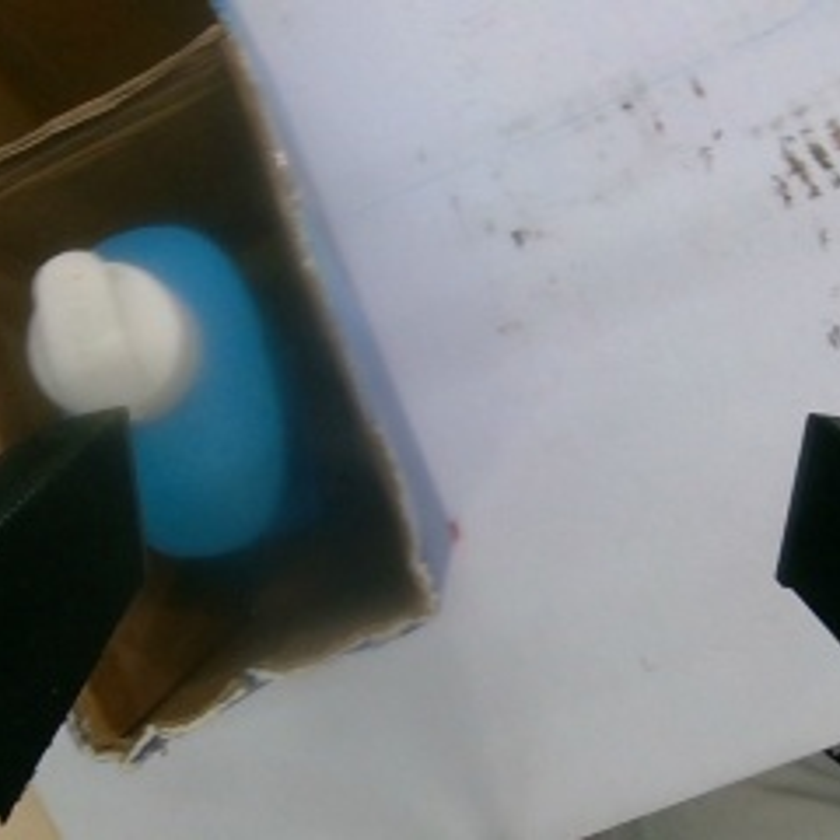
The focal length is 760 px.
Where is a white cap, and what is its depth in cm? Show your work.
Location: (103, 330)
Edges: (29, 328), (193, 342)
Size in pixels = sqrt((193 - 29)**2 + (342 - 328)**2) = 165 px
Physical size ~ 3.1 cm
Depth = focal length * physical size / size in pixels = 760 * 3.1 / 165 = 14.3 cm
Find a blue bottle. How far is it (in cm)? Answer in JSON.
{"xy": [215, 411], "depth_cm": 16.9}
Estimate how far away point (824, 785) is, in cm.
47.3
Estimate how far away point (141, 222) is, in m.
0.247
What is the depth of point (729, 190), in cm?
33.0
